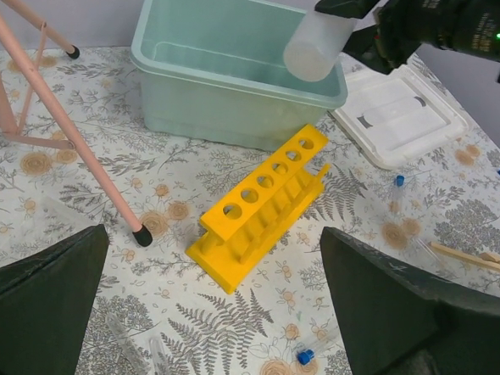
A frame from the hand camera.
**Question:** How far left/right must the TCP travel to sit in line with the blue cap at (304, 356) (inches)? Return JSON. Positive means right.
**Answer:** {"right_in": 4}

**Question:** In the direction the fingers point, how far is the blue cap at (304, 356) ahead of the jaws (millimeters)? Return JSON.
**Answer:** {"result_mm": 40}

